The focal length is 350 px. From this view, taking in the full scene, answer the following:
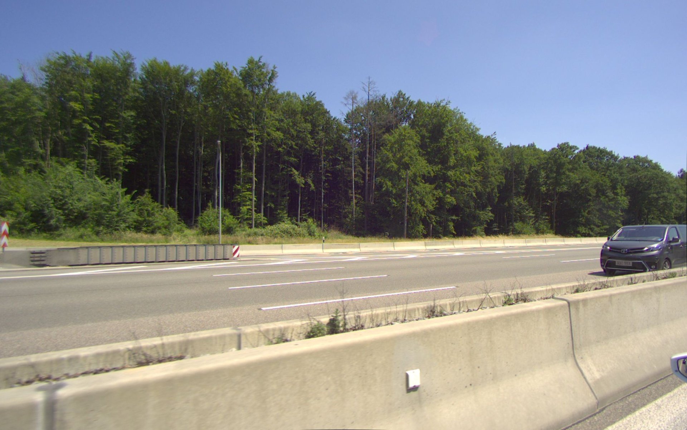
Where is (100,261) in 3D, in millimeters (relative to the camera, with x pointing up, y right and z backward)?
(-2217, -12899, -18502)

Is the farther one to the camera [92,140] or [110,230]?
[92,140]

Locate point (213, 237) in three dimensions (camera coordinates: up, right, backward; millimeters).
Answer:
(-2138, -15249, -40343)

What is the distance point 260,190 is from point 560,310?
213 ft

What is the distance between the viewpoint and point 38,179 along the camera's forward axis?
39657mm

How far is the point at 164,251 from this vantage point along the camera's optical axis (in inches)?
769

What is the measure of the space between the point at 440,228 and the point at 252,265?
189ft

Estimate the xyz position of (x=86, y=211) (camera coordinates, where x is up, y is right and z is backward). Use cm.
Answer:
(65, -2901, -3940)

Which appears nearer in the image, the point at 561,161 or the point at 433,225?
the point at 433,225

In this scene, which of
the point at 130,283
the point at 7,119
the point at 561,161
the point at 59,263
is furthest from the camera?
the point at 561,161

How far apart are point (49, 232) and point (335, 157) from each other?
53.8 metres

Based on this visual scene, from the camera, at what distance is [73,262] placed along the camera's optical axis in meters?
17.8

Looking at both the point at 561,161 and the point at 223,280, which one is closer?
the point at 223,280

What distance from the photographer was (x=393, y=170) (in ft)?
196

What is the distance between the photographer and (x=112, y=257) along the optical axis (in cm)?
1843

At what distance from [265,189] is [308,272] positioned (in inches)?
2116

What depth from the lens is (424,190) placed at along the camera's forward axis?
59.7 m

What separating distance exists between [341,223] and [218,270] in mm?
60477

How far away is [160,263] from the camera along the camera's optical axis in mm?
17957

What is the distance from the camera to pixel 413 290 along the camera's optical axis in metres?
9.34

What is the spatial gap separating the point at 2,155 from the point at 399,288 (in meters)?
72.9

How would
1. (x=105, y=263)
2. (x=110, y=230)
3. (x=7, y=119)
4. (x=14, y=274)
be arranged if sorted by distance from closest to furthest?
1. (x=14, y=274)
2. (x=105, y=263)
3. (x=110, y=230)
4. (x=7, y=119)

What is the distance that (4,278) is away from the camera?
1267cm
